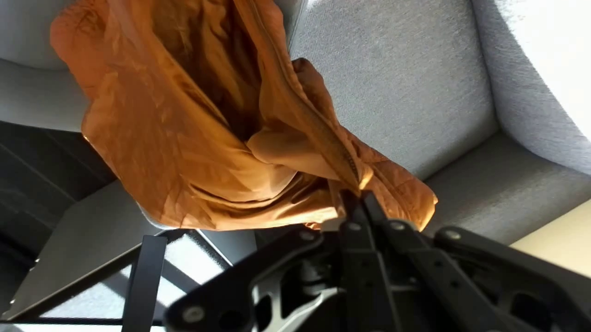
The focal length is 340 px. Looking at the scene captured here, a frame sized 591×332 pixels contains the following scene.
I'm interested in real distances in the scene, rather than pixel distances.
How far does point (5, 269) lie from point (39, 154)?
0.481m

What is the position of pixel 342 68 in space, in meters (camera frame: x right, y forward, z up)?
(0.127, 0.973, 0.287)

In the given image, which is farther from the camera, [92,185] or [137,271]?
[92,185]

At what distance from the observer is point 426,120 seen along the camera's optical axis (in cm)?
110.6

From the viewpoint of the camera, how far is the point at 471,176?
1.207m

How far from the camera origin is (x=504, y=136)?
123.3 cm

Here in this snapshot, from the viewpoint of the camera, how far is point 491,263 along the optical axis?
108 mm

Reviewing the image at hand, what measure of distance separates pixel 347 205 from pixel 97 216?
3.733 ft

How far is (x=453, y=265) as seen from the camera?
0.318 feet

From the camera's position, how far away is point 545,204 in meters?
1.082

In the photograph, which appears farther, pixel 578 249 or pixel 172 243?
pixel 578 249

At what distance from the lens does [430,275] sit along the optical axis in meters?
0.093

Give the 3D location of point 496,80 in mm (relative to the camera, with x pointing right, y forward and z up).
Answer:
(596, 1020, 268)

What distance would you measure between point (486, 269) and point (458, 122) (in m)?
1.154

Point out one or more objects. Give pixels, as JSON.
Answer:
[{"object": "jersey", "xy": [184, 157]}]

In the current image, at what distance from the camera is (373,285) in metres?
0.088

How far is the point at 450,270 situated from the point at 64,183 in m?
1.517

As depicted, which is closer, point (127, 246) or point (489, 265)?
point (489, 265)
